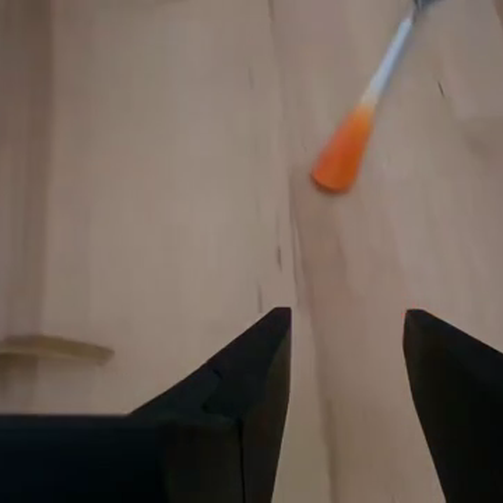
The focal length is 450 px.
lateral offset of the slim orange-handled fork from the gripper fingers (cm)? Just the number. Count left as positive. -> +0.1
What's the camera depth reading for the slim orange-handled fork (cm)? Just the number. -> 21.9
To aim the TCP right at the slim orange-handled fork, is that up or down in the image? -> up
